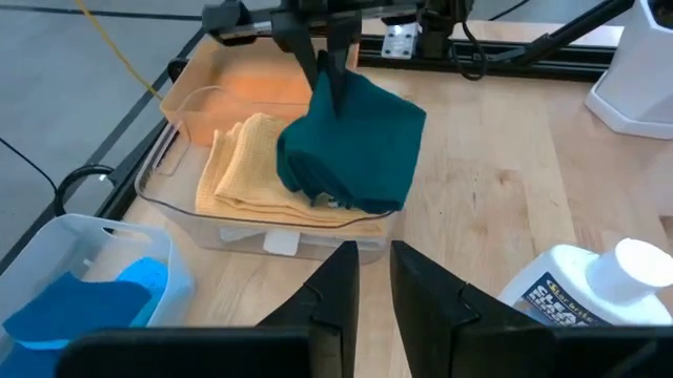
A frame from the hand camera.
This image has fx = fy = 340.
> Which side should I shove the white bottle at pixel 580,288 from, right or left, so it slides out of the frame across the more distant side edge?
right
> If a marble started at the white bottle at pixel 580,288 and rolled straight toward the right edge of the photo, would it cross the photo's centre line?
no
